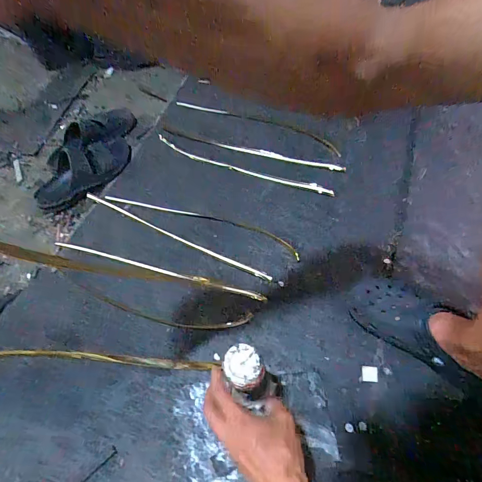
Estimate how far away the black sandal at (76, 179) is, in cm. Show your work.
Opposite edges: (34, 198), (127, 142)
Physical size ≈ 28.0 cm
Apparent size = sqrt((127 - 34)^2 + (198 - 142)^2) = 109 px
Focal length ≈ 330 px
Depth = focal length * physical size / apparent size = 330 * 28.0 / 109 = 84.8 cm
